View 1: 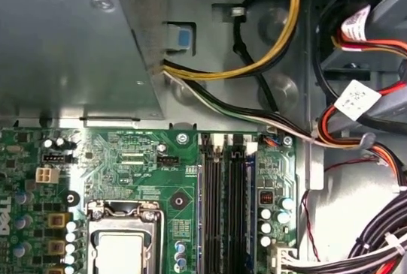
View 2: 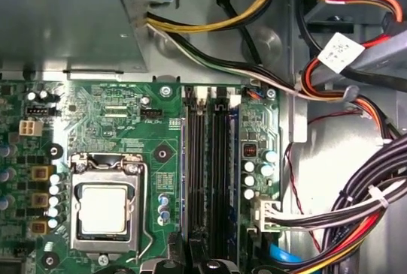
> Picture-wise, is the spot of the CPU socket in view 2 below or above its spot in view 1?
above
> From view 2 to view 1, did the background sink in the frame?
yes
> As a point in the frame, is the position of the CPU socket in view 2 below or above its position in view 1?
above
